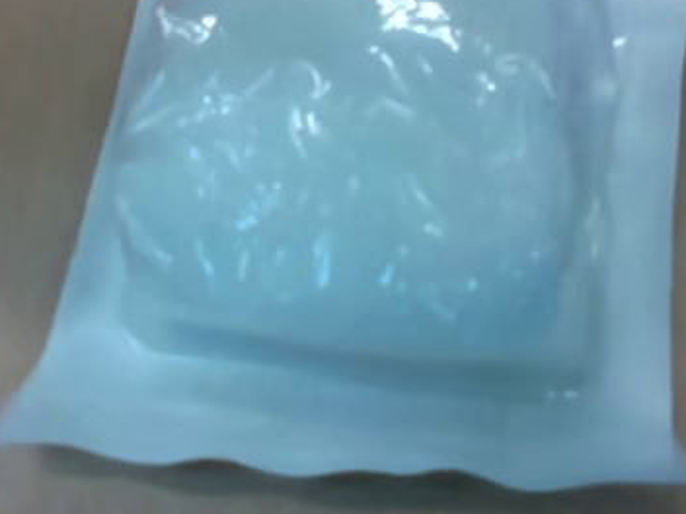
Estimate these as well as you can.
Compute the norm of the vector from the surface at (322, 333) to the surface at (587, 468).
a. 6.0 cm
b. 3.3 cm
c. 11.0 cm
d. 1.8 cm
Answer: b.
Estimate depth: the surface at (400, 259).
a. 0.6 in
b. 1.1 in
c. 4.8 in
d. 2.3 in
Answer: c.
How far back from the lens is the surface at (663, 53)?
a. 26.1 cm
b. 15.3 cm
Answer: b.
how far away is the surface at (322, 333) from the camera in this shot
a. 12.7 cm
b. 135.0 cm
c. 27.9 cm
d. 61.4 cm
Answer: a.
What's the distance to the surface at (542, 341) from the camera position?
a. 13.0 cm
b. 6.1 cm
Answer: a.
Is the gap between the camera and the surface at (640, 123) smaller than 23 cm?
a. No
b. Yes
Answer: b.
